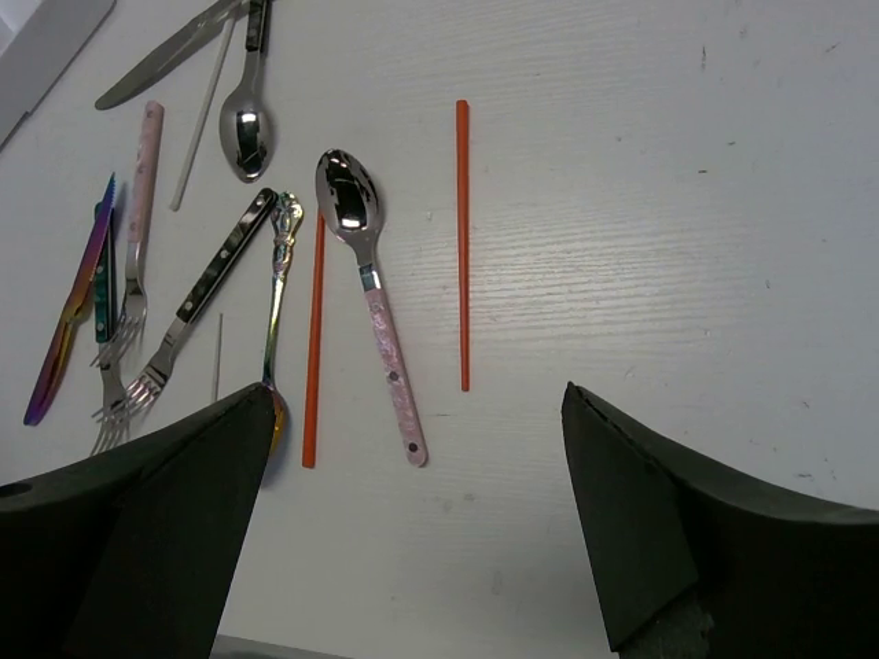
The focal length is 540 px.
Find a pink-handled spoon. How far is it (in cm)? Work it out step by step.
Location: (349, 205)
Edges: (333, 149), (426, 460)
Apparent span = √((426 - 333)² + (460 - 149)²) = 325 px
Physical span ≈ 20.7 cm
Distance from the camera = focal length · physical span / apparent span = 540 · 20.7 / 325 = 34.4 cm
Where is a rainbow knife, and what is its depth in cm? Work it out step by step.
Location: (47, 385)
Edges: (33, 424), (115, 195)
Apparent span = √((115 - 33)² + (424 - 195)²) = 243 px
Physical span ≈ 19.9 cm
Distance from the camera = focal length · physical span / apparent span = 540 · 19.9 / 243 = 44.2 cm
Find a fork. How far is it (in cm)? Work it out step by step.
Location: (151, 383)
Edges: (113, 423), (275, 204)
Apparent span = √((275 - 113)² + (423 - 204)²) = 272 px
Physical span ≈ 21.0 cm
Distance from the camera = focal length · physical span / apparent span = 540 · 21.0 / 272 = 41.7 cm
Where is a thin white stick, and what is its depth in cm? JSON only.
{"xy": [230, 21], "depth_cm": 41.6}
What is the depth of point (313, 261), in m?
0.376
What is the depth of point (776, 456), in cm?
28.0
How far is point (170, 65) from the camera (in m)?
0.428
